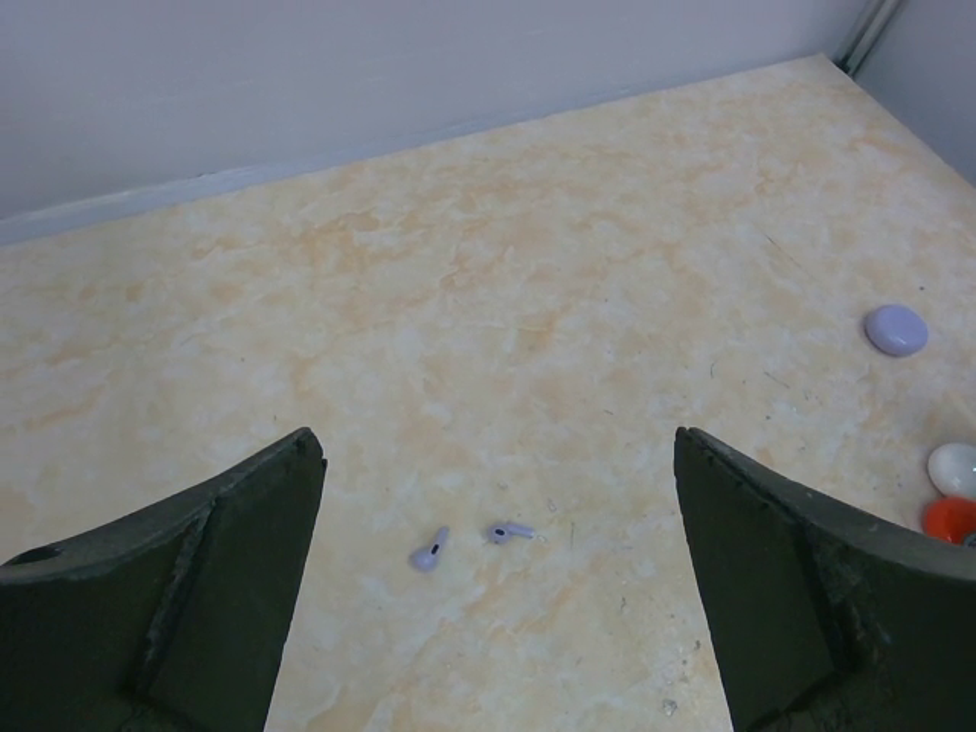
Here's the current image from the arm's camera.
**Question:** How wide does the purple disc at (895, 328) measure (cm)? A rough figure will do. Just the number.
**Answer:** 5

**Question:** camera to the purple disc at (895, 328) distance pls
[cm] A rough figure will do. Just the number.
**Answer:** 52

